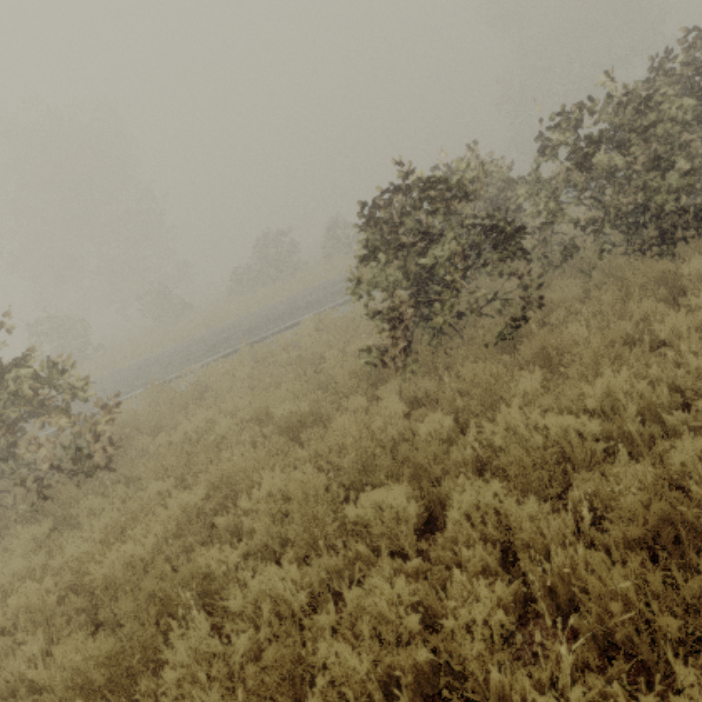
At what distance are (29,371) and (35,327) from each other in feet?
72.8

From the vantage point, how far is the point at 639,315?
6623 millimetres

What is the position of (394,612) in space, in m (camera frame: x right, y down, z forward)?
(0.26, 1.64, 3.50)

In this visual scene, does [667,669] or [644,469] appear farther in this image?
[644,469]

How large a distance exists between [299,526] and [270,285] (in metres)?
25.9

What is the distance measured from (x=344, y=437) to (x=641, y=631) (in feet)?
11.4

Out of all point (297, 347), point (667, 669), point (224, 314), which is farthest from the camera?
point (224, 314)

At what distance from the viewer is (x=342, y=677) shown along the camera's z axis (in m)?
3.45

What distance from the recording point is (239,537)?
5.99 metres

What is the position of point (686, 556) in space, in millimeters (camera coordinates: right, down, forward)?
(2023, 1231, 3426)

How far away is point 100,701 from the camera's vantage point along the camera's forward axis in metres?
3.89

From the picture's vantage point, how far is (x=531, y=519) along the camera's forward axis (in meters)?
4.23

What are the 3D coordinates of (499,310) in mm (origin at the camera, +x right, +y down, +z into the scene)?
(2250, -638, 8265)

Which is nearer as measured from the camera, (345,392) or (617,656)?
(617,656)

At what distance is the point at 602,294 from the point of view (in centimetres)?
775

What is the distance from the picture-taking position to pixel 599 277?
926cm

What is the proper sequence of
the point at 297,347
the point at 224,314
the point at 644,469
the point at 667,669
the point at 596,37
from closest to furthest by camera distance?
1. the point at 667,669
2. the point at 644,469
3. the point at 297,347
4. the point at 224,314
5. the point at 596,37

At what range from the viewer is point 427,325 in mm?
8872

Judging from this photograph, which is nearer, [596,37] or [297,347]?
[297,347]
